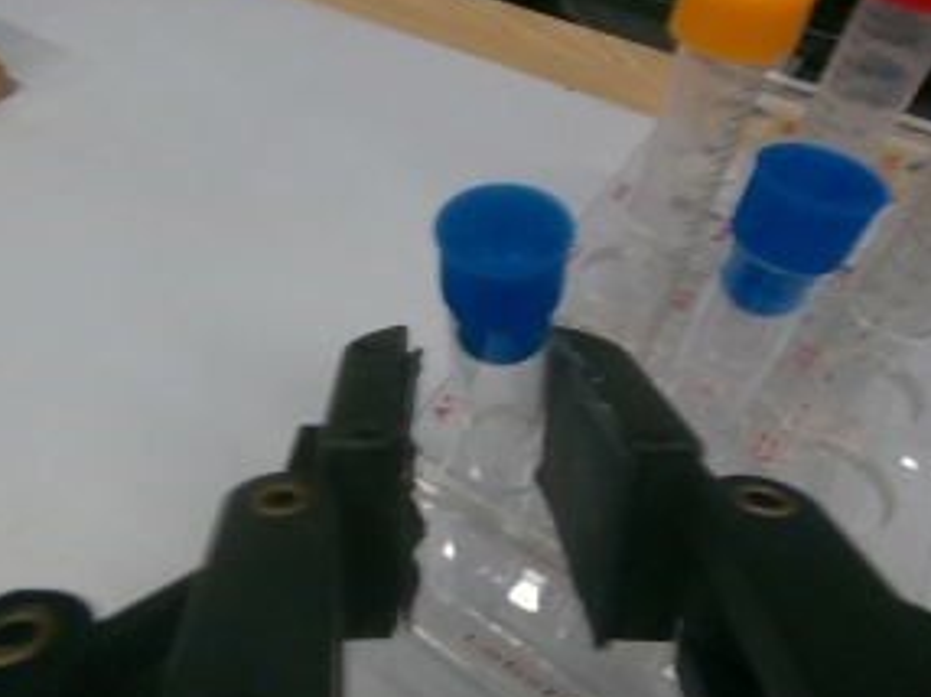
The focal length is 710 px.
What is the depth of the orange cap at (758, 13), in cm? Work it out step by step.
Actual size ≈ 2.1 cm
Opposite edges: (672, 13), (808, 13)
Size in the image = 808 - 672 = 136 px
Depth = focal length × actual size / size in the image = 710 × 2.1 / 136 = 11.0 cm
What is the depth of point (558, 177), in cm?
27.5
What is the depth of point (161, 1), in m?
0.365
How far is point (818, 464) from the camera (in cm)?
11.8
